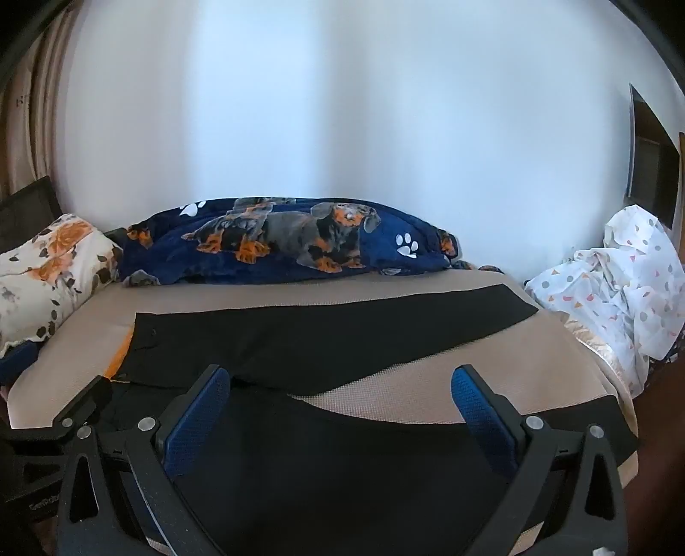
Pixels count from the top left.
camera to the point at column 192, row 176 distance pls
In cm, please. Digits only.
60.7
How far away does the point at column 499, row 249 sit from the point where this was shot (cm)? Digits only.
75.6
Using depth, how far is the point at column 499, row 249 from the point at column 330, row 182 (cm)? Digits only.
58.4
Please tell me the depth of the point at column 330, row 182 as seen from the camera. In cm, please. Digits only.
64.8
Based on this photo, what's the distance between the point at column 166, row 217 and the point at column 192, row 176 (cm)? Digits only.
13.5
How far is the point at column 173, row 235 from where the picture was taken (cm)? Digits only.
55.8
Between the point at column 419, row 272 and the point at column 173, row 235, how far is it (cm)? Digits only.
62.4
